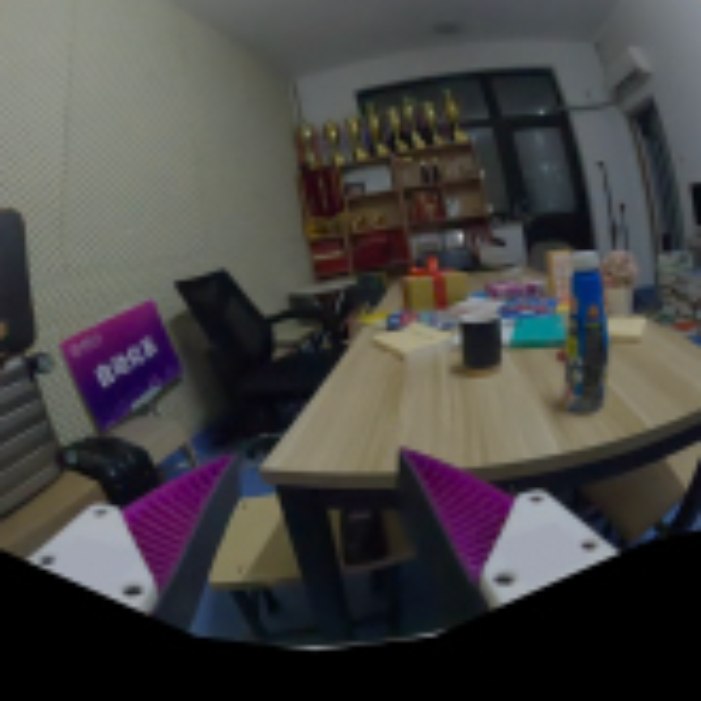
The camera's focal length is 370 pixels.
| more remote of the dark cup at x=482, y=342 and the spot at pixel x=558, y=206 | the spot at pixel x=558, y=206 |
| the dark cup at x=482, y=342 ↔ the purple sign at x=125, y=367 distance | 1.44 meters |
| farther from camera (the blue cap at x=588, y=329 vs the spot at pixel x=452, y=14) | the spot at pixel x=452, y=14 |
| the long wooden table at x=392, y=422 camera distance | 0.54 meters |
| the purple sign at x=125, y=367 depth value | 1.41 meters |
